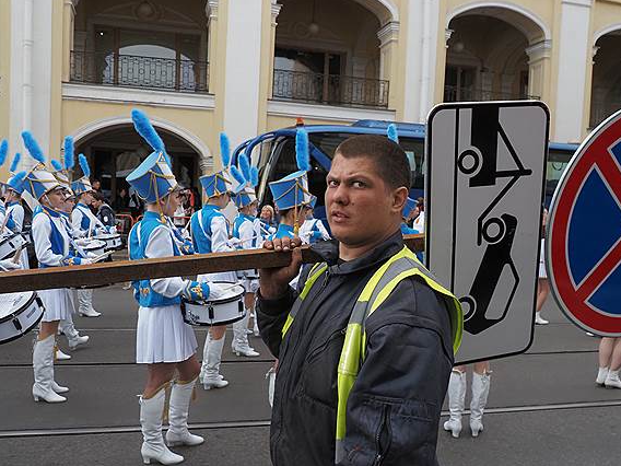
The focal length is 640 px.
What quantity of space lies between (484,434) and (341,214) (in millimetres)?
3931

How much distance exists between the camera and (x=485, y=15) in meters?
22.7

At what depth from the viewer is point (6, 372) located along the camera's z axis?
6590 millimetres

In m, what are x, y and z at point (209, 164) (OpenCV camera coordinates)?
(-2.78, -1.87, 17.77)

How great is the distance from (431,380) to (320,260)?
64 centimetres

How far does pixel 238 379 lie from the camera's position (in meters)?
6.68

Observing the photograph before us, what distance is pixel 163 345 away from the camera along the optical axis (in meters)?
4.43

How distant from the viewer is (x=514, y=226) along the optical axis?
1918 millimetres

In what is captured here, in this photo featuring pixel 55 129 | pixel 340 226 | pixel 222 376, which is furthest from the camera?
pixel 55 129

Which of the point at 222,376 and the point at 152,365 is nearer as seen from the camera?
the point at 152,365

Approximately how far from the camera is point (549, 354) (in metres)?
7.84

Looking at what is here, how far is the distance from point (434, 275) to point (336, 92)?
70.7 ft

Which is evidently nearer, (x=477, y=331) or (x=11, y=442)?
(x=477, y=331)

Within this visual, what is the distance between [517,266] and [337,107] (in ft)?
56.3

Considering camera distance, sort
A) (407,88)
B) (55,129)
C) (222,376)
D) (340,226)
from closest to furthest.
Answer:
1. (340,226)
2. (222,376)
3. (55,129)
4. (407,88)

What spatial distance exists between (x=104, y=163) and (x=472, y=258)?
21060 millimetres

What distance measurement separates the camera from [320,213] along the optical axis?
16251mm

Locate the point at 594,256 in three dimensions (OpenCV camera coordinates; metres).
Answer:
(0.89, 0.07, 2.03)

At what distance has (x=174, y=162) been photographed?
21.7 meters

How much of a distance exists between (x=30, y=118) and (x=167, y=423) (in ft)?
42.5

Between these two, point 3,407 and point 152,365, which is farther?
point 3,407

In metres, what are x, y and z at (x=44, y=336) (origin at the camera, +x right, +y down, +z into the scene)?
(-2.46, 0.96, 5.91)

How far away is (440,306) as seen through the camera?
1.59 meters
